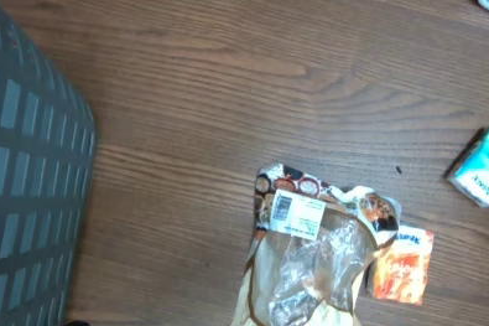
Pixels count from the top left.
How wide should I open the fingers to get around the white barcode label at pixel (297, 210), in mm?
My estimate is 46 mm.
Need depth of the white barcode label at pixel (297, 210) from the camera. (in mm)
379 mm or so.
